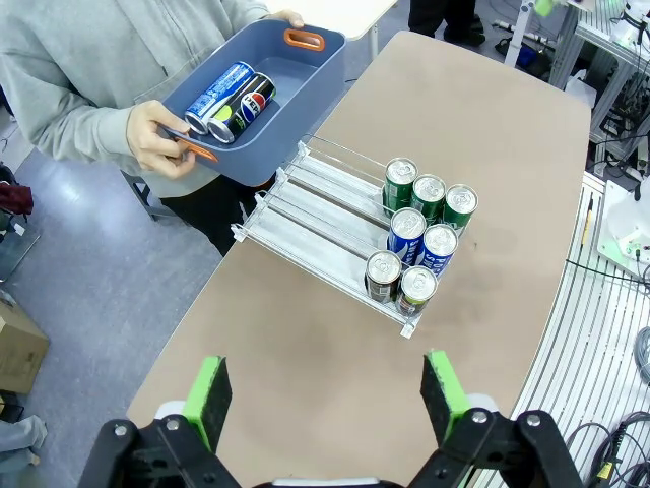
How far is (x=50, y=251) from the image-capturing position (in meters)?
1.802

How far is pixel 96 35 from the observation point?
40.5cm

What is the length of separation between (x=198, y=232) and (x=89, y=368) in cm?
90.7

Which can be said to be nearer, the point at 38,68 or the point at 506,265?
the point at 38,68

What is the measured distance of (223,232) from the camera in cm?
99.7

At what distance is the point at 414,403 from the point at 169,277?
4.713ft

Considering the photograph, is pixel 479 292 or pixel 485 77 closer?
pixel 479 292

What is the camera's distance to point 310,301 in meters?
0.637

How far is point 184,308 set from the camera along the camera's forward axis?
158.7cm

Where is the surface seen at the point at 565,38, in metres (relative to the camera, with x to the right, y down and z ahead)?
(1.430, -1.254, 1.589)

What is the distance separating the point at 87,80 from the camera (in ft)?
1.477

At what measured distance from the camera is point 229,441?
55.2 cm

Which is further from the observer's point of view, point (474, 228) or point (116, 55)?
point (474, 228)

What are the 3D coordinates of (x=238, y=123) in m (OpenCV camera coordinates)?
(-0.132, -0.186, 0.516)

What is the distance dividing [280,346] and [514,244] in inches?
18.66

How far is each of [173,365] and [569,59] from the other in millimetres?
1955

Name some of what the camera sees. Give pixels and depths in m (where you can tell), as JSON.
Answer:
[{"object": "bin", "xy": [295, 76]}, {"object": "blue-and-white can", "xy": [218, 92], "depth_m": 0.511}, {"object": "dark can", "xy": [247, 105], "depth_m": 0.513}, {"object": "dispenser", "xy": [315, 193], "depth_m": 0.721}]

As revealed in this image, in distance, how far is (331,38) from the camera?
52.8 centimetres
